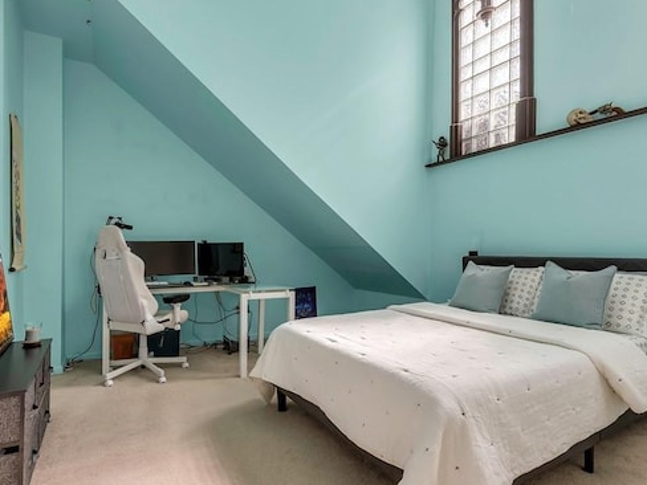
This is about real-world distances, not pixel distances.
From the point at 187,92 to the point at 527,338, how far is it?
10.1 feet

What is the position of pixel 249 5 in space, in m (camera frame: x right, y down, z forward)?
(-0.60, -1.91, 3.30)

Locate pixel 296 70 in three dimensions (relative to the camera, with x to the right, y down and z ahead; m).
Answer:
(-0.24, -1.47, 3.50)

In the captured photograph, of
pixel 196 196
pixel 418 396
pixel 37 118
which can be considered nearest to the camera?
pixel 418 396

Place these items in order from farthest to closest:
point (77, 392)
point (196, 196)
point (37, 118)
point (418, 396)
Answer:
1. point (196, 196)
2. point (37, 118)
3. point (77, 392)
4. point (418, 396)

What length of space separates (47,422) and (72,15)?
119 inches

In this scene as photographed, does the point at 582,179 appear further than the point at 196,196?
No

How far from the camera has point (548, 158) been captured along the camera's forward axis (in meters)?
3.24

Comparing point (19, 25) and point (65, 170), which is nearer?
point (19, 25)

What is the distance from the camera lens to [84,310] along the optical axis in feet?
12.9

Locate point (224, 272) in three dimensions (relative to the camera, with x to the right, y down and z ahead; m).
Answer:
(-1.04, 0.32, 4.19)

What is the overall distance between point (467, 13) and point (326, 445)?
419 centimetres

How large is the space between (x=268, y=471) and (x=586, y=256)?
8.62 feet

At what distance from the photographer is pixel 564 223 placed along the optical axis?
313 cm

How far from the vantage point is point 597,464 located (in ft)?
6.47

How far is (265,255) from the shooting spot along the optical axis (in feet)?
15.7

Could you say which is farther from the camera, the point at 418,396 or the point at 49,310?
the point at 49,310

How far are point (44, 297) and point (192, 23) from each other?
8.43ft

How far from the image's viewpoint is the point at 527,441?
153cm

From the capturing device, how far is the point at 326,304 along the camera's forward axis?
5194mm

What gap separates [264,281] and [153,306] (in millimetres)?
1663

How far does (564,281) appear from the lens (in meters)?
2.64

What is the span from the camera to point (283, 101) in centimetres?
343
